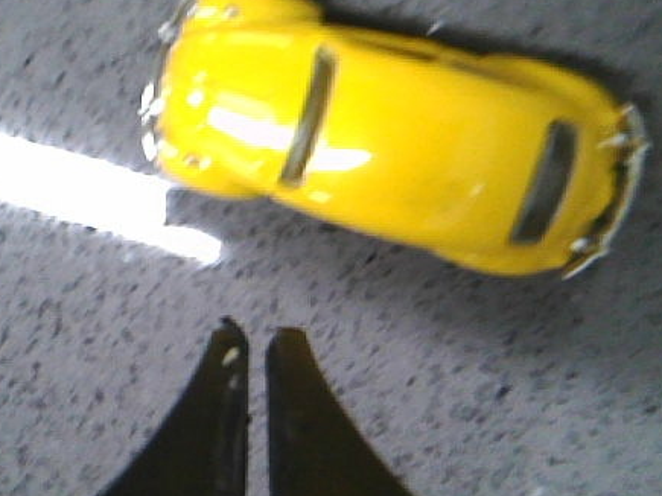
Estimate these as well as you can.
Prompt: How far off is the car from whoever took this picture? I need it in inches.
Response: around 6.0 inches

Prompt: Along its longest axis, how long is the car? I need it in inches.
Response: around 4.5 inches

Prompt: gripper aperture needed for the car? I need it in inches.
Response: around 1.8 inches

